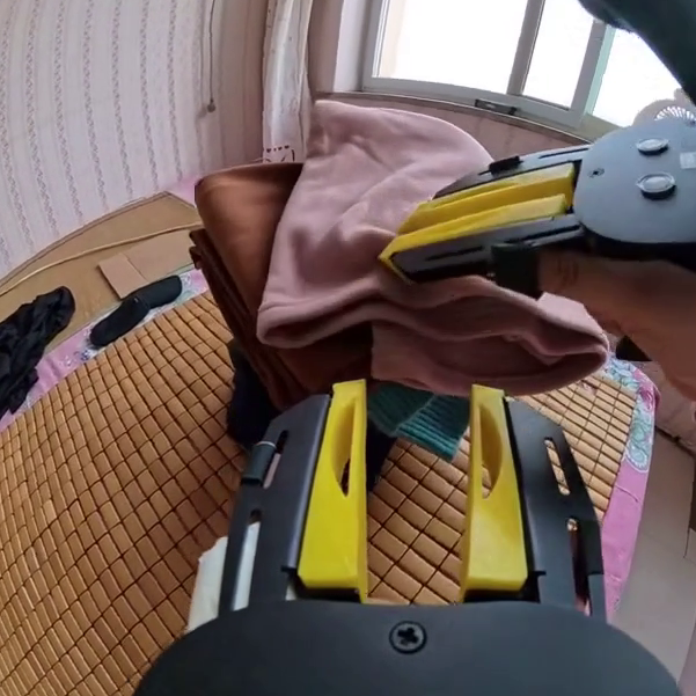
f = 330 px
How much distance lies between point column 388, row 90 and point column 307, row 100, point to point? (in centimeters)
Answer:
45.9 cm.
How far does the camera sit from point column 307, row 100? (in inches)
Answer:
58.0 in.
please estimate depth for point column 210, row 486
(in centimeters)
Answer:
38.1 cm.
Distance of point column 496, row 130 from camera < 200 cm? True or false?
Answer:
True.
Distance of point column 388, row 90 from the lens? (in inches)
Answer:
49.9 in.
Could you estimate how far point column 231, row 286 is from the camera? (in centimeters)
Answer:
21.8 cm.
